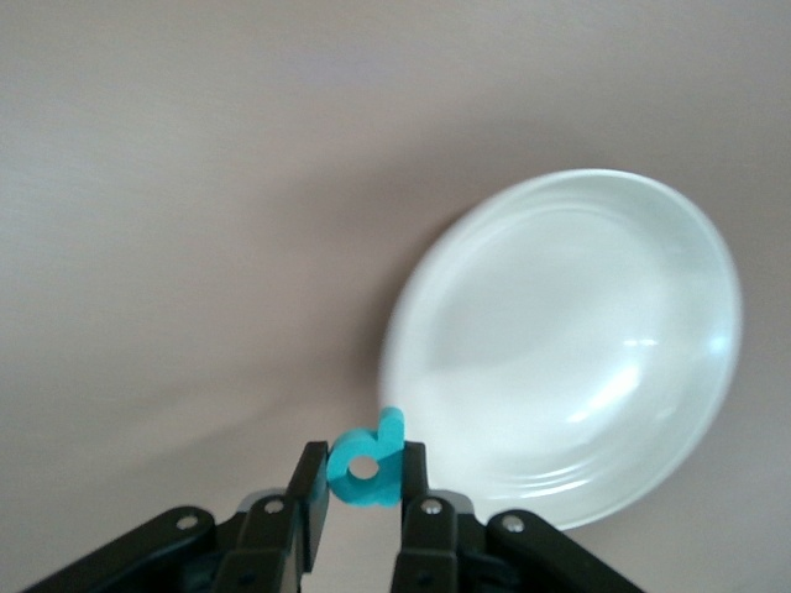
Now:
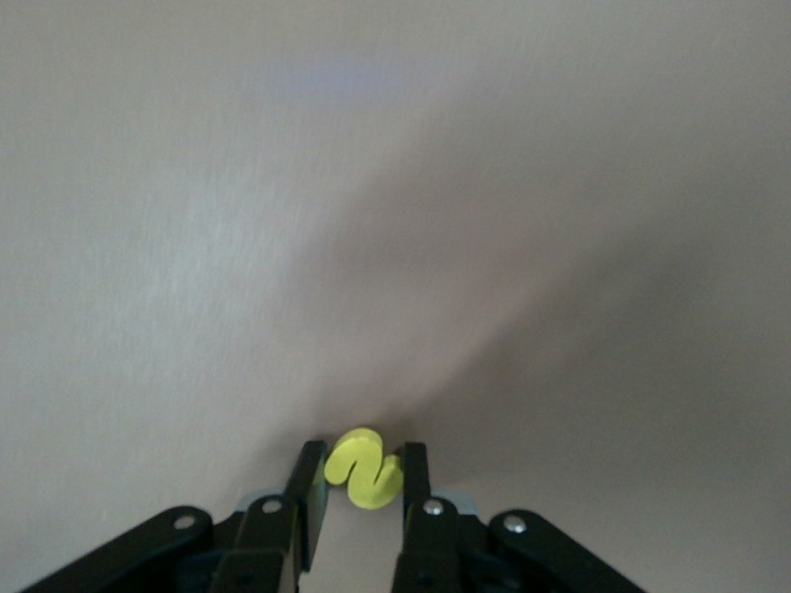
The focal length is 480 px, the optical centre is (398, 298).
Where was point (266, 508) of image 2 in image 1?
on the gripper
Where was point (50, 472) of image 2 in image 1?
out of view
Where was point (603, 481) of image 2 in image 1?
out of view
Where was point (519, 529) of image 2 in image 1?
on the gripper
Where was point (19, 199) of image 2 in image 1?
out of view
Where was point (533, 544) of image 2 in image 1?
on the gripper
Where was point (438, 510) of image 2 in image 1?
on the gripper
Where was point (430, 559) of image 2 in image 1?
on the gripper
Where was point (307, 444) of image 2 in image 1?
on the gripper
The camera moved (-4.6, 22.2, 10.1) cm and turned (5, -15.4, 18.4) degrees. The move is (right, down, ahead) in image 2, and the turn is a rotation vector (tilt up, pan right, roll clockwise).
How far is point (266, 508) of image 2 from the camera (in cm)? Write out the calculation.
Match in image 1: it moves with the camera, so can't triangulate
Depth by eye ≈ 11.6 cm
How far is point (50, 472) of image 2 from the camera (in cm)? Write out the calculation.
Match in image 1: out of view, so can't triangulate
Depth by eye ≈ 16.5 cm
